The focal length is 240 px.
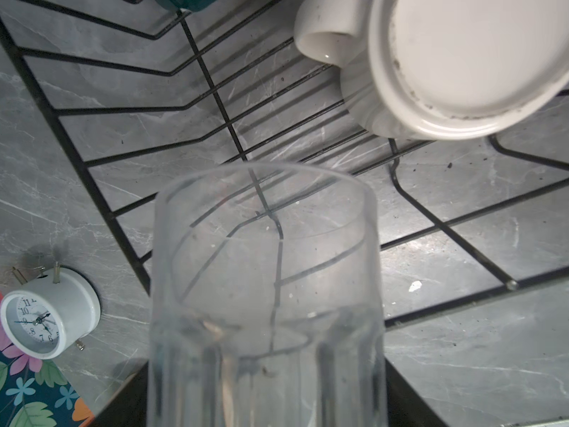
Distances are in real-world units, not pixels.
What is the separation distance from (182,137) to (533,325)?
37.0cm

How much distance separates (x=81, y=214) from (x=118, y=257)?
0.194ft

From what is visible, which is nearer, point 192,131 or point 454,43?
point 454,43

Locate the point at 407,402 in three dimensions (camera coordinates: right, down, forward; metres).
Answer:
(0.032, 0.046, 0.064)

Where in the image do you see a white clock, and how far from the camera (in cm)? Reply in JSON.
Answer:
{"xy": [49, 317], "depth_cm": 24.1}

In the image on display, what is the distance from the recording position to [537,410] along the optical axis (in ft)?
0.873

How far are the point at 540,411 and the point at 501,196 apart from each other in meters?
0.230

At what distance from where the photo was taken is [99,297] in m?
0.277

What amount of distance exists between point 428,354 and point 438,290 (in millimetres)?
71

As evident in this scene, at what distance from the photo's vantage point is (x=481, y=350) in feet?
0.829

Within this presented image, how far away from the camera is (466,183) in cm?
21.0

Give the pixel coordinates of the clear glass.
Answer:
[266,295]

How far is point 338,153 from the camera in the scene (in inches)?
8.25

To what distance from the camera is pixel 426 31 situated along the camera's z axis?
0.094 m

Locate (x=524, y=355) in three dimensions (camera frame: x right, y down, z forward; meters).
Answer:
(0.236, 0.131, 0.250)

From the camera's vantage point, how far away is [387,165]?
0.210 meters

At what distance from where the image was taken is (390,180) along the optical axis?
8.41 inches

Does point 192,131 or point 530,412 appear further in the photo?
point 530,412

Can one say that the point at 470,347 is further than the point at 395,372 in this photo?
Yes
